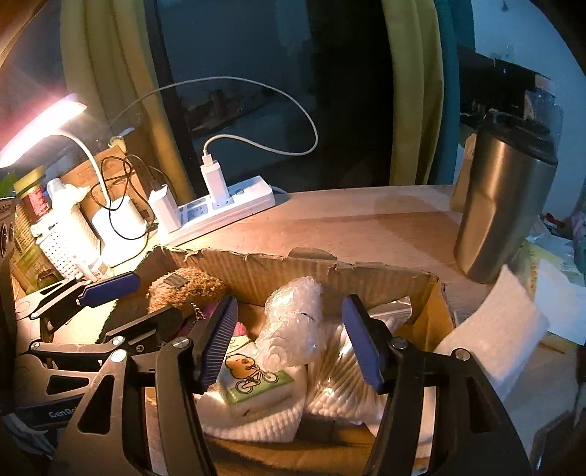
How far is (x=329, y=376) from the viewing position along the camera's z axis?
0.125 meters

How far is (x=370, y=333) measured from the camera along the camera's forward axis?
0.272ft

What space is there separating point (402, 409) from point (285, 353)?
0.306ft

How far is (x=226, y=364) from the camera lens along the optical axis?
0.433 feet

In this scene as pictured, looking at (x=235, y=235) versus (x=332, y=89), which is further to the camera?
(x=332, y=89)

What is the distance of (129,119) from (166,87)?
0.102 metres

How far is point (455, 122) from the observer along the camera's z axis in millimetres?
575

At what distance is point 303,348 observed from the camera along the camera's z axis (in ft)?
0.422

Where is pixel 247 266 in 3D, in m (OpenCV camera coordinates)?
(-0.033, 0.022, 0.179)

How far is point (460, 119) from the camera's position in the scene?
2.116 ft

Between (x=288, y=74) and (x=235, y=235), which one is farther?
(x=288, y=74)

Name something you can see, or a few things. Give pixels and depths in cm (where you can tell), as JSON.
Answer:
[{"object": "clear bubble-wrap wad", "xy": [293, 322]}, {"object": "torn cardboard box", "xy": [308, 267], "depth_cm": 15.8}]

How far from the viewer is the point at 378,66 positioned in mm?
544

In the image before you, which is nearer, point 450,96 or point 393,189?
point 393,189

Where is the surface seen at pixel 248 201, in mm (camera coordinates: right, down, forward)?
(-59, -55, 323)

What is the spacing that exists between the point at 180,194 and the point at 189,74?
1.183 ft

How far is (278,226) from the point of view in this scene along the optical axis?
30.8 cm

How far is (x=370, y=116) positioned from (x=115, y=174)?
75.1cm
